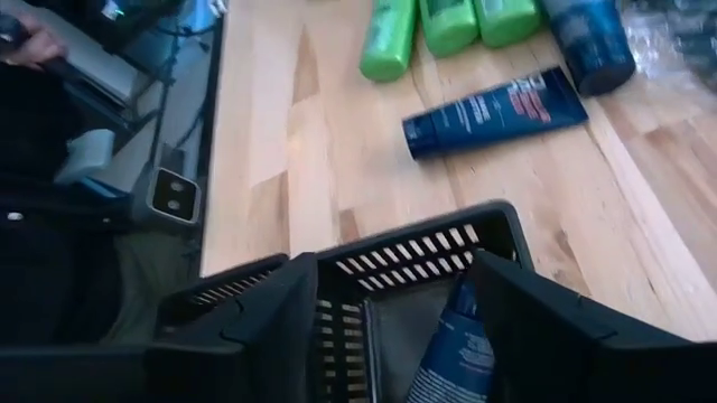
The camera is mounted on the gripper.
Input: Move the end effector until it points at the blue tube at (529, 106) — how far in each direction, sideways and vertical?
Output: It needs 0.085 meters to the right and 0.033 meters up.
